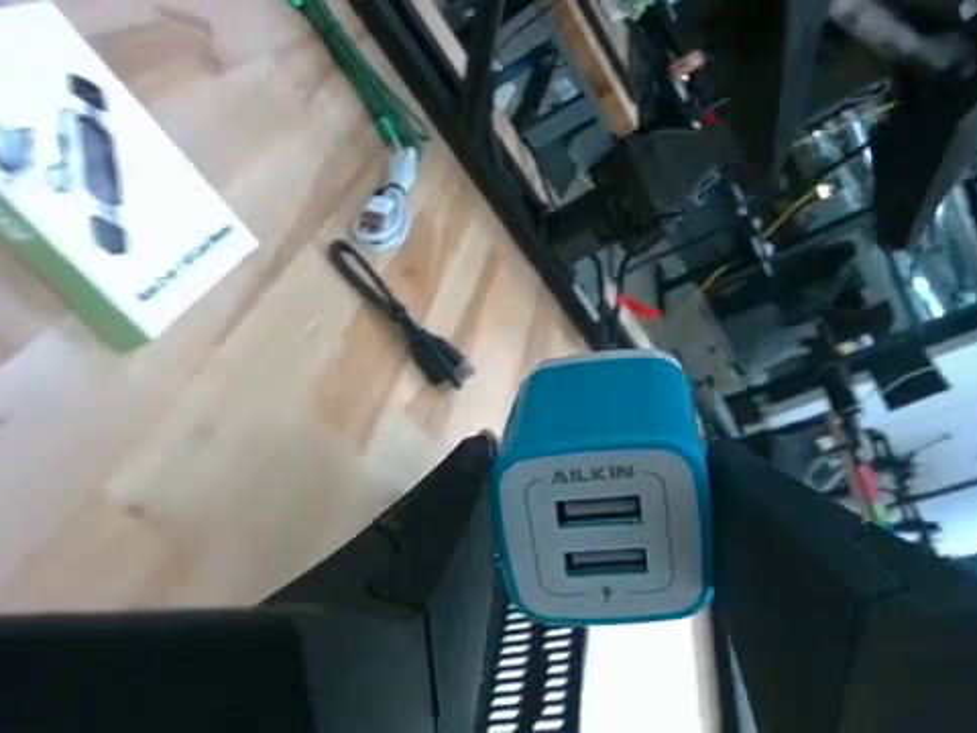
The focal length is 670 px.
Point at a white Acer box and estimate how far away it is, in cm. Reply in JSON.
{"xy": [29, 129], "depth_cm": 22.4}
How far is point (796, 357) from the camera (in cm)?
435.6
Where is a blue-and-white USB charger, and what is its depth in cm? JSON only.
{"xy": [599, 475], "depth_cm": 9.3}
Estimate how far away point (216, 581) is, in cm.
23.8
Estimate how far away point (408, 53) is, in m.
0.522
